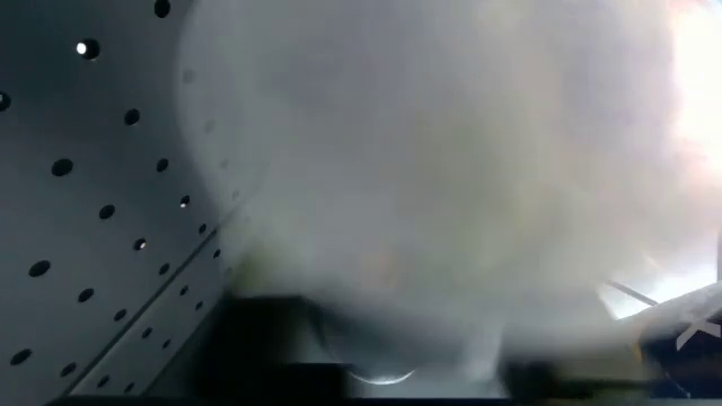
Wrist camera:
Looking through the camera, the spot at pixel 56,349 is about 13.7 centimeters away.
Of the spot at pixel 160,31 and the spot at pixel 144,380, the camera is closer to the spot at pixel 160,31.
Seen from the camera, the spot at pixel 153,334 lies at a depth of 18.6 centimeters.
